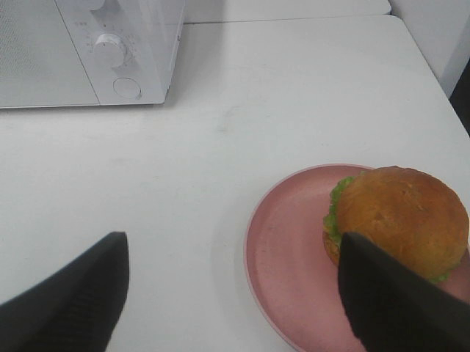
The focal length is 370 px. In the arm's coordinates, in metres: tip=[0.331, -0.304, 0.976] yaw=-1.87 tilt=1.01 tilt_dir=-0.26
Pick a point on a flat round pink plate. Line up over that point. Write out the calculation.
Flat round pink plate: at (286, 249)
Where the gripper would land: below the picture
Gap right in the picture ~ 0.045 m
Gap up in the picture ~ 0.109 m
Picture right, in the arm's axes = (cos(yaw), sin(yaw)) = (cos(-1.87), sin(-1.87)) = (-0.295, -0.956)
Picture up, in the arm's axes = (-sin(yaw), cos(yaw)) = (0.956, -0.295)
Move = gap right * picture right + gap up * picture up = 0.045 * (-0.295, -0.956) + 0.109 * (0.956, -0.295) = (0.091, -0.075) m
Target = tip + move = (0.331, -0.304) + (0.091, -0.075) = (0.422, -0.379) m
Distance to move = sqrt(0.091**2 + (-0.075)**2) = 0.118 m
Lined up before moving (within 0.02 m)? 0.118 >= 0.02, so no
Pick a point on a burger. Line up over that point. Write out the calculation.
Burger: at (402, 217)
Where the gripper would land: below the picture
Gap right in the picture ~ 0.125 m
Gap up in the picture ~ 0.090 m
Picture right, in the arm's axes = (cos(yaw), sin(yaw)) = (cos(-1.87), sin(-1.87)) = (-0.295, -0.956)
Picture up, in the arm's axes = (-sin(yaw), cos(yaw)) = (0.956, -0.295)
Move = gap right * picture right + gap up * picture up = 0.125 * (-0.295, -0.956) + 0.090 * (0.956, -0.295) = (0.049, -0.146) m
Target = tip + move = (0.331, -0.304) + (0.049, -0.146) = (0.380, -0.450) m
Distance to move = sqrt(0.049**2 + (-0.146)**2) = 0.154 m
Lined up before moving (within 0.02 m)? 0.154 >= 0.02, so no
